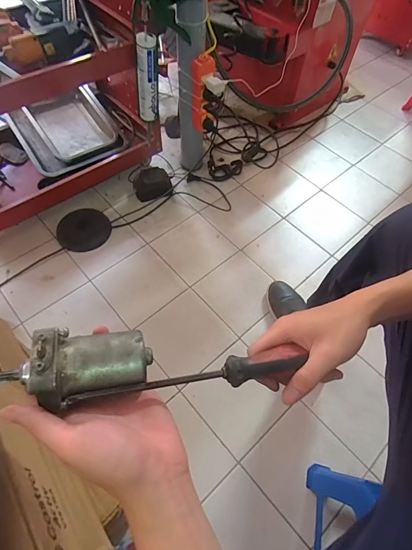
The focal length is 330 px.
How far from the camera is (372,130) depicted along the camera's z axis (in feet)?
4.173

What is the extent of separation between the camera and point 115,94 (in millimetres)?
1127

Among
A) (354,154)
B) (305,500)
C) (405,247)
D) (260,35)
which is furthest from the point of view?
(354,154)

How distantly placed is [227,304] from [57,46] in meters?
0.762

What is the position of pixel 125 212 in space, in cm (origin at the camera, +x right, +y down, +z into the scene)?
(-25.0, -19.6, 104.3)

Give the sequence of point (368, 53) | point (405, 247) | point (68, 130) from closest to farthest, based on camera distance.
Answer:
point (405, 247) → point (68, 130) → point (368, 53)

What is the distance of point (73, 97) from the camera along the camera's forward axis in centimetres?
111.4

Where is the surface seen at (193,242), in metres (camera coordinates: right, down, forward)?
(-0.038, -0.097, 1.000)

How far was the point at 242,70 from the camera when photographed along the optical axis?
1054mm

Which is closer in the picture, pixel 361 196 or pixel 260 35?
pixel 260 35

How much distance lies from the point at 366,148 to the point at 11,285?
126.4cm

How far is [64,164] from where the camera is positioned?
1.011 meters

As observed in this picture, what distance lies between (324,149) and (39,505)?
126.6cm

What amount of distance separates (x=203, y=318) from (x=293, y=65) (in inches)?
33.20

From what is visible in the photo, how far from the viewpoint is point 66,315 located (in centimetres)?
86.7

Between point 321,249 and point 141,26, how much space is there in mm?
738

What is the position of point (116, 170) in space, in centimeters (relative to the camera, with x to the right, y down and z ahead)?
(-29.4, -34.4, 110.5)

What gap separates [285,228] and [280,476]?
26.36 inches

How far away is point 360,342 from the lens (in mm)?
314

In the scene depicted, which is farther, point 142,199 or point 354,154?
point 354,154

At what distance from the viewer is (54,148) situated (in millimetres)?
1010

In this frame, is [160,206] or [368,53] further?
[368,53]

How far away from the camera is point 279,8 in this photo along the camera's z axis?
990mm
